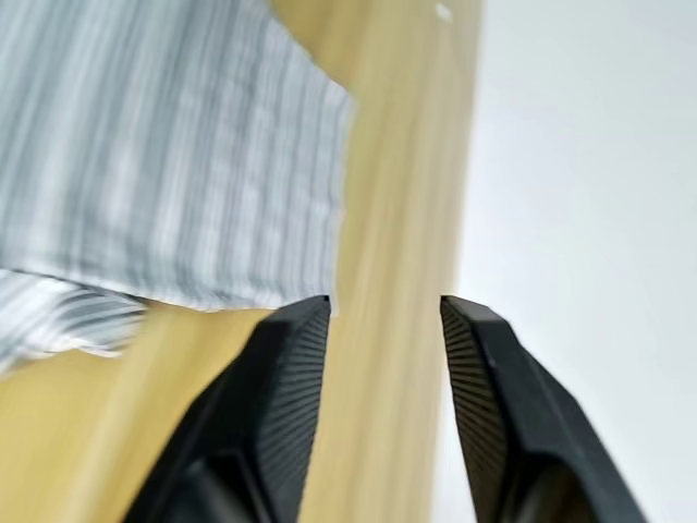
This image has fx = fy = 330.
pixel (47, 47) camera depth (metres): 0.206
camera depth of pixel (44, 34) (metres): 0.205
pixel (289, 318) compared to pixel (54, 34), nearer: pixel (289, 318)
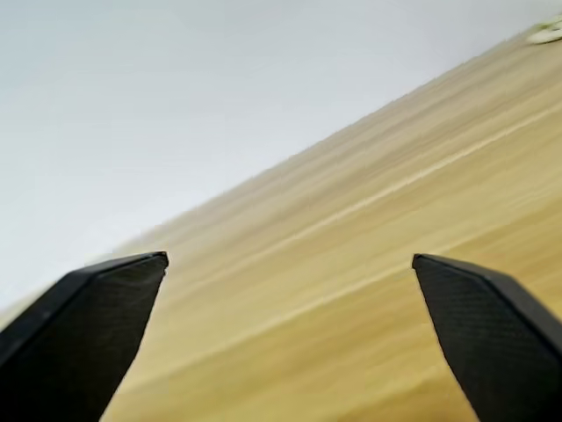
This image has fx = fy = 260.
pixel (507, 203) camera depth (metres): 0.188
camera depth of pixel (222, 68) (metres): 0.530
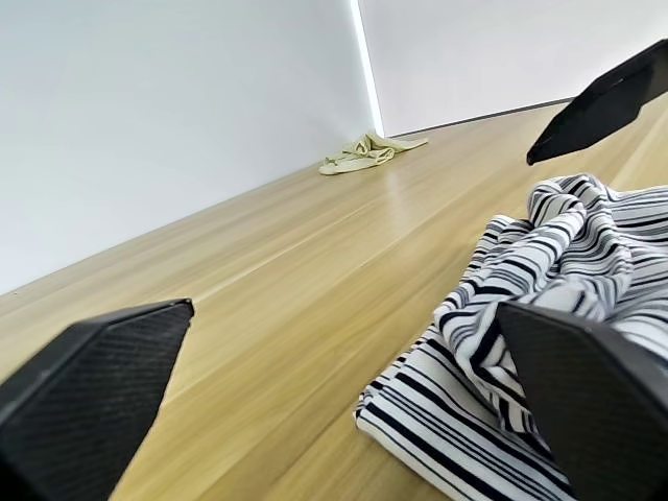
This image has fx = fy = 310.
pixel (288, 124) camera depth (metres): 0.785
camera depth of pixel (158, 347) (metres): 0.076
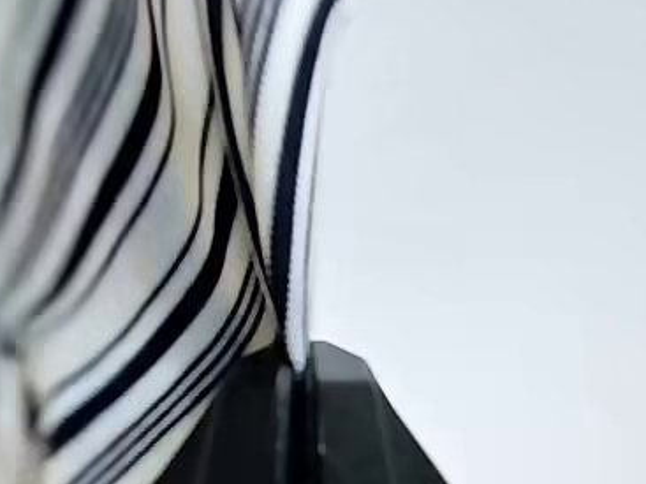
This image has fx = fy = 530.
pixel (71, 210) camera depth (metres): 0.135
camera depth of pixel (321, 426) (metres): 0.065
